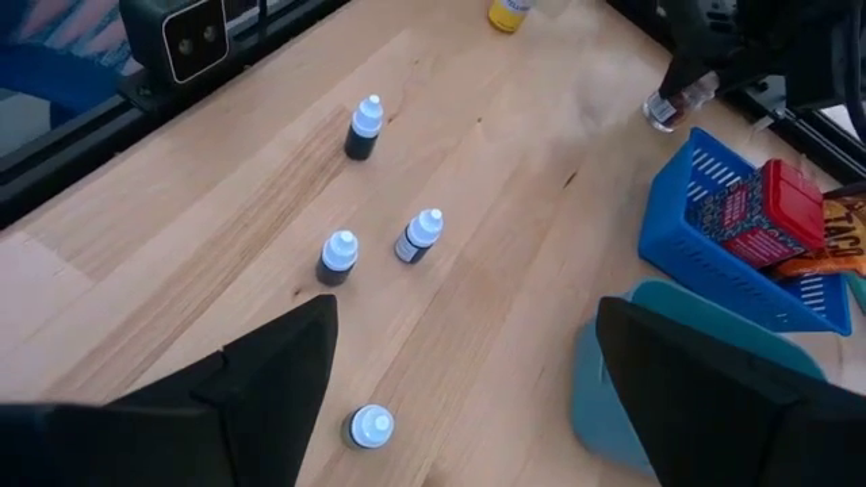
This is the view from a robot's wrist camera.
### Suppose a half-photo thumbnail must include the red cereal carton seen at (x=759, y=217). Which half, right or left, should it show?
Right.

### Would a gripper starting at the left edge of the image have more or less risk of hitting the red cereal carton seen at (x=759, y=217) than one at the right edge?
Less.

